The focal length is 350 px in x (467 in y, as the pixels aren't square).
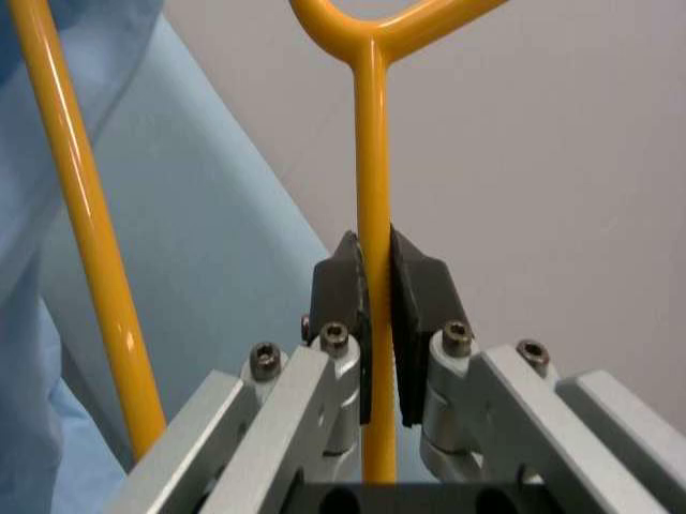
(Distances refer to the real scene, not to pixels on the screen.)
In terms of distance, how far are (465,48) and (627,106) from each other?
25.0cm

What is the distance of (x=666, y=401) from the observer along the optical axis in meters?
0.519

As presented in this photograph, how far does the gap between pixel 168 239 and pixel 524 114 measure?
59.4cm

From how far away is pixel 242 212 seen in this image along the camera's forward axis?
21.51 inches

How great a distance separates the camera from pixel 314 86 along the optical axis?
64.5cm

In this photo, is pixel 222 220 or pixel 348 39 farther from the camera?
pixel 222 220

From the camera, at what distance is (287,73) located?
25.87 inches

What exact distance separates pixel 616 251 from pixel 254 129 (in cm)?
63.8

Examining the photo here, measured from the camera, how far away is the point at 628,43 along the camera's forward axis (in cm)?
51.8

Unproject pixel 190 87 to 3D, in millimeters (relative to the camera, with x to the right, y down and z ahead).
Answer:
(-257, -221, 590)

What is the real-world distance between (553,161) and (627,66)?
5.55 inches

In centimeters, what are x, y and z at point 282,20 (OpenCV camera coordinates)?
(-10.9, -33.6, 64.8)

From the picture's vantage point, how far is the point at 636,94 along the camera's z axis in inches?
20.42

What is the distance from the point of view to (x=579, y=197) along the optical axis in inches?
21.35

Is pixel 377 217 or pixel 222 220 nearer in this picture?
pixel 377 217

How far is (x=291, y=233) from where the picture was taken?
1.821 feet

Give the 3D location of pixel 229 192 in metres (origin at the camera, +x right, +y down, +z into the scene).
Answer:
(-0.176, -0.080, 0.551)

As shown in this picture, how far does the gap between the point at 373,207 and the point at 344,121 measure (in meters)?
0.548

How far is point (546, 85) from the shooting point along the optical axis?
1.791ft

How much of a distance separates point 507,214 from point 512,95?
0.144 m
